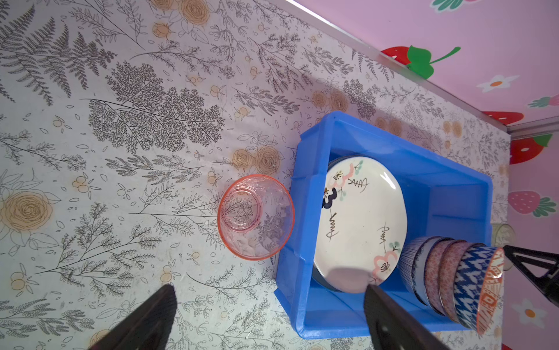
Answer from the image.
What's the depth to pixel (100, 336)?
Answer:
It's about 22.8 centimetres away.
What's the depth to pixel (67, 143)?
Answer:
It's about 22.3 centimetres away.
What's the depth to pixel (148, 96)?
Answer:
It's about 25.3 centimetres away.
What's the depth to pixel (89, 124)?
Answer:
It's about 23.1 centimetres away.
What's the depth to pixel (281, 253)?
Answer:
It's about 29.5 centimetres away.
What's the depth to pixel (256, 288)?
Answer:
It's about 29.5 centimetres away.
